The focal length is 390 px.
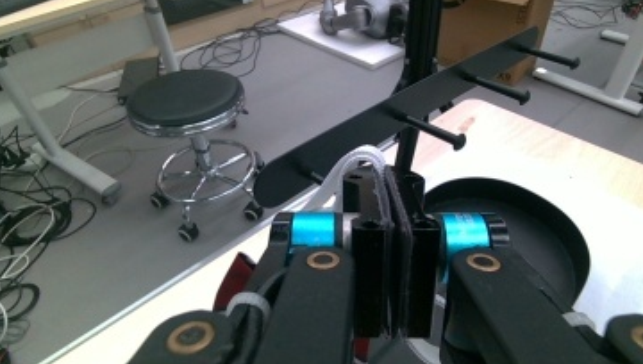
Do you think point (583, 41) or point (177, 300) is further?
point (583, 41)

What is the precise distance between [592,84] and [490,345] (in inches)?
89.46

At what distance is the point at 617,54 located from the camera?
2.059 metres

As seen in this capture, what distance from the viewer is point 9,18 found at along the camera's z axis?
96.7cm

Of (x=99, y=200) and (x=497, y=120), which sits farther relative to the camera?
(x=99, y=200)

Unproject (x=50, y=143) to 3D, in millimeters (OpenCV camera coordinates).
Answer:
(-1013, -144, 1505)

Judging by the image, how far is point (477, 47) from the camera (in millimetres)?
1877

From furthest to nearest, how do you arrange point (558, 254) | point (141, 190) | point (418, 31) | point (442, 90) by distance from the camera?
point (141, 190) > point (418, 31) > point (558, 254) > point (442, 90)

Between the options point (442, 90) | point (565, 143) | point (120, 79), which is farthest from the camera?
point (120, 79)

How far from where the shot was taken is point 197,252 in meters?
1.242

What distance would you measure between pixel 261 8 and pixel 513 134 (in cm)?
252.5

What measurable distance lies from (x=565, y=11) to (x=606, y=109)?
132.0cm

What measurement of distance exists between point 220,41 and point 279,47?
40.9 centimetres

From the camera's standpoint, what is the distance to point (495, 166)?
1.485 ft

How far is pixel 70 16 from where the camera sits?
1.032m

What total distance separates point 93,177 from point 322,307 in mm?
1604

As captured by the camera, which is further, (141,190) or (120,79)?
(120,79)

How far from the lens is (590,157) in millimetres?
467

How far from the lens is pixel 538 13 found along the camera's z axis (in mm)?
1683

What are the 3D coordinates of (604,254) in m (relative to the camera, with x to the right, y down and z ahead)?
(0.266, 0.068, 0.347)

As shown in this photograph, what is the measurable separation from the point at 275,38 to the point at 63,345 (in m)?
2.064

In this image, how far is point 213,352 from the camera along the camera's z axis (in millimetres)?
54

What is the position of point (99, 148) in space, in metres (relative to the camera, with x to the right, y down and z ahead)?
(-0.945, -0.141, 1.700)
